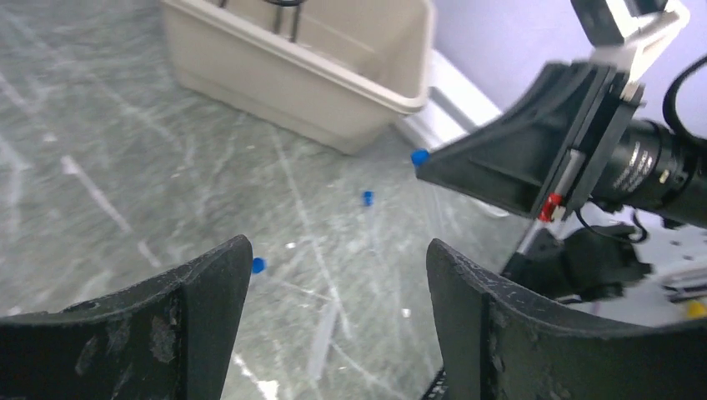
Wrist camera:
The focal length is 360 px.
If someone slid the blue cap at x=420, y=154 over to the beige bin at x=330, y=85, would it travel up or down in the frame? Return JSON.
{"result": "up"}
Is the gripper located left or right of the beige bin at x=330, y=85 in the camera view? Return JSON.
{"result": "right"}
Would you say my fingertips are to the left of the blue cap at x=420, y=154? Return JSON.
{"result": true}
Would a 600 millimetres advance along the gripper axis move the fingertips beyond the level of the beige bin at x=330, y=85? Return JSON.
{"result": true}
